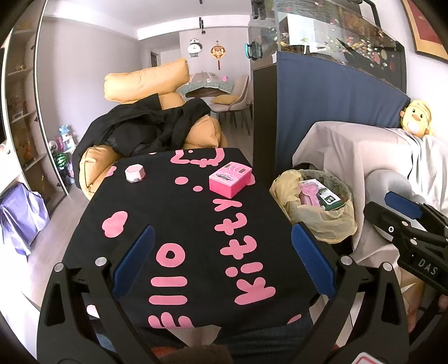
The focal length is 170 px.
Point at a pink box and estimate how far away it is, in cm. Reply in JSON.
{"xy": [230, 178], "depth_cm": 44.4}
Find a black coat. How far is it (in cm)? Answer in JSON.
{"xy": [151, 129], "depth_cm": 78.8}
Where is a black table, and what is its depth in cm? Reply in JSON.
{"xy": [168, 218], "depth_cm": 37.6}
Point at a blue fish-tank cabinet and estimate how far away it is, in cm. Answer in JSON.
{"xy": [330, 112], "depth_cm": 57.9}
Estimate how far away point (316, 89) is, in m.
0.532
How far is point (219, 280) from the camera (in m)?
0.251
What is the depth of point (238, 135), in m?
2.520
